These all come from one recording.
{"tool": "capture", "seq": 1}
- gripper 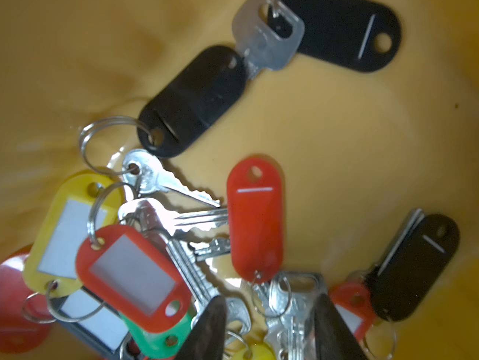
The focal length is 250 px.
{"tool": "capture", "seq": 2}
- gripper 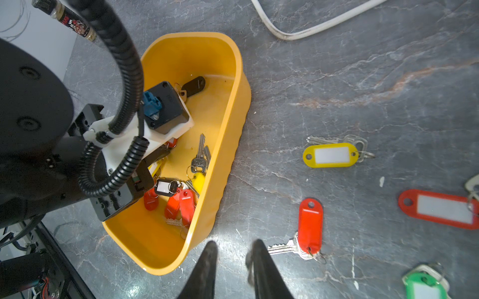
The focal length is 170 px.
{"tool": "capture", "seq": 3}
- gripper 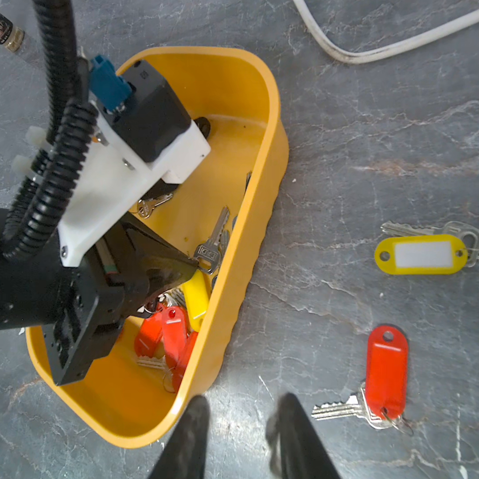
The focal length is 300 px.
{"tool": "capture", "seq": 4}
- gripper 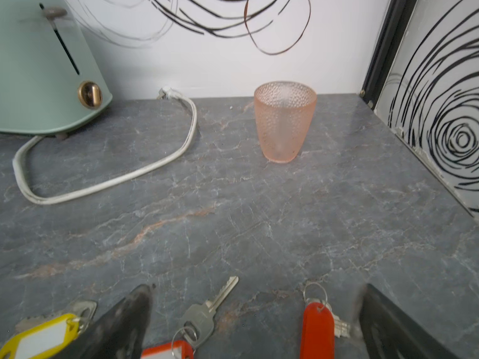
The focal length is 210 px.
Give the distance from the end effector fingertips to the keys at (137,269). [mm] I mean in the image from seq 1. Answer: The straight-line distance between the gripper tips and the keys at (137,269) is 53 mm.
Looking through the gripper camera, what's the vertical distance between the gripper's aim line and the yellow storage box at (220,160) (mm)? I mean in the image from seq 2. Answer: In the end effector's frame, the yellow storage box at (220,160)'s up/down displacement from the approach line is 2 mm up.
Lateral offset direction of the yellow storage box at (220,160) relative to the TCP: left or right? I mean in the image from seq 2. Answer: To bring the tool in line with the yellow storage box at (220,160), nudge it left.
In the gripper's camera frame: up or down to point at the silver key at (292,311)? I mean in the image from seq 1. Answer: Pointing the TCP at the silver key at (292,311) means moving it in the image down.
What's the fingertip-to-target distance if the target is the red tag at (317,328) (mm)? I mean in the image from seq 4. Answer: From the fingertips, the distance to the red tag at (317,328) comes to 90 mm.
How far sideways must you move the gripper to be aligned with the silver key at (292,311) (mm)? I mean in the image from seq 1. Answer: Relative to the jaws, the side-to-side position of the silver key at (292,311) is 9 mm right.
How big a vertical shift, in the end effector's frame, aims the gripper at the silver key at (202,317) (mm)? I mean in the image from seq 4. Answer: From the hand camera's perspective, the silver key at (202,317) is offset from the gripper centerline by 76 mm down.
